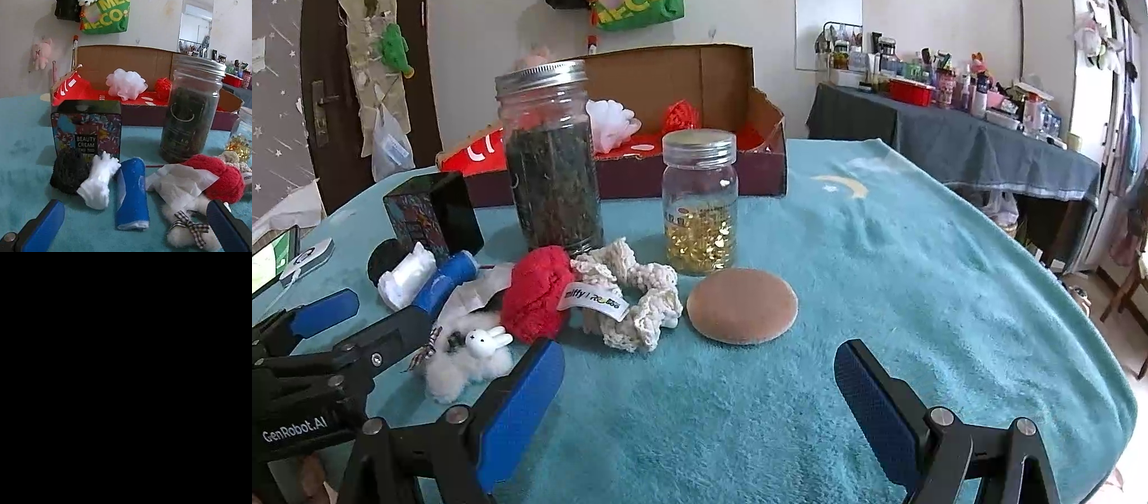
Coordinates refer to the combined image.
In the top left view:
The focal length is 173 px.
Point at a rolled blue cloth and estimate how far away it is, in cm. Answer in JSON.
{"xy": [132, 194], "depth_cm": 13.9}
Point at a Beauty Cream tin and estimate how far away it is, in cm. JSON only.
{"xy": [86, 131], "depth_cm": 15.8}
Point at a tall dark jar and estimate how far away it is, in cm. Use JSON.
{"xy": [191, 109], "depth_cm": 16.9}
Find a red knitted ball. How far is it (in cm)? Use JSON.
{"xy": [219, 182], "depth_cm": 14.6}
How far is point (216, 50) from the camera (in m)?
1.237
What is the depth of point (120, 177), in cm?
15.7
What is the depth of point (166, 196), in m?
0.143
